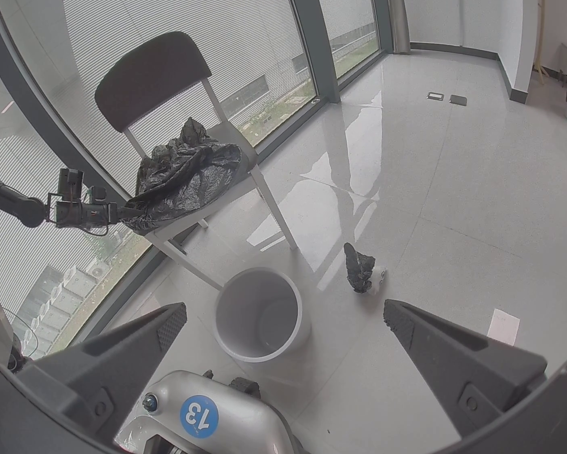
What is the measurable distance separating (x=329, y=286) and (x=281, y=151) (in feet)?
2.858

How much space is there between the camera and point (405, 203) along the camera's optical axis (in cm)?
76.4

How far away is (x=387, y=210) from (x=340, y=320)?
45.0 centimetres

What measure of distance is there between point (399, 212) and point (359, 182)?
0.234 meters

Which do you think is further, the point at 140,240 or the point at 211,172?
the point at 140,240

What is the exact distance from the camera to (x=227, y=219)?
3.374ft

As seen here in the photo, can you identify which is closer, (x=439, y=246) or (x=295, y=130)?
(x=439, y=246)

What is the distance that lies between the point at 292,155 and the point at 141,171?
830 millimetres

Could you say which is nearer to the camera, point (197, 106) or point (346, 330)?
point (346, 330)

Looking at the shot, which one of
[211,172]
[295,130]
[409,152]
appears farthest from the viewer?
[295,130]

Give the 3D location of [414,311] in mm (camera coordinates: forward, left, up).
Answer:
(79, -56, -37)

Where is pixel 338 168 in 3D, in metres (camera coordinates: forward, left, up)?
(0.993, -0.274, 0.286)

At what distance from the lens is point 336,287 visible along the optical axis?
0.685 m

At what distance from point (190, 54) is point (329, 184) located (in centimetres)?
76.7

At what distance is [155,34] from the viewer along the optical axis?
0.555 metres

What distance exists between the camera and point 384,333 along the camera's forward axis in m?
0.557

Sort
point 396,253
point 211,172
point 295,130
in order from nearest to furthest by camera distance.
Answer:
point 211,172 → point 396,253 → point 295,130

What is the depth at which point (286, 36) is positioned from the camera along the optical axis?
3.239 feet

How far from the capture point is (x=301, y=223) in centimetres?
87.4

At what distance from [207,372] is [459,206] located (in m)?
1.054

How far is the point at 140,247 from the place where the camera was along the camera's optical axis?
3.147 feet

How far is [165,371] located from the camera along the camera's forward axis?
669 millimetres

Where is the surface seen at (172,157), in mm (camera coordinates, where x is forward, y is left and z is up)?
(482, 289, 173)
